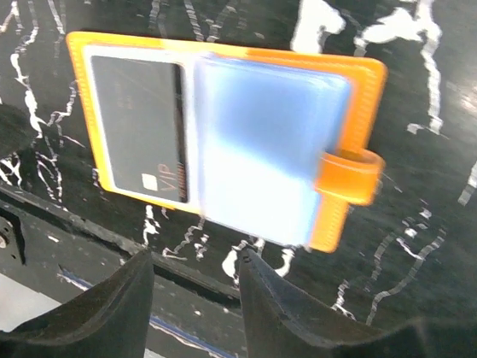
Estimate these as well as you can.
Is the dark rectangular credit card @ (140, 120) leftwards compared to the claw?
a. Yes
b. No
a. Yes
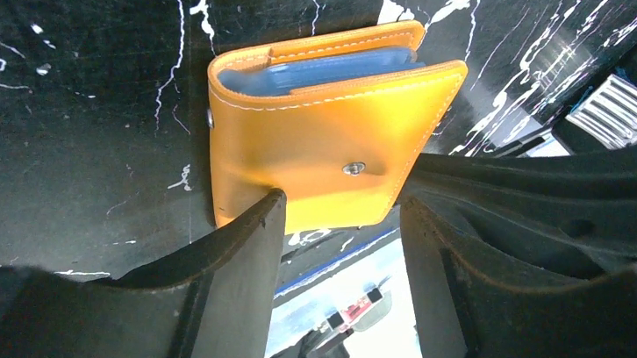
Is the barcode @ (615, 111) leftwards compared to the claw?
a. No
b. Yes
a. No
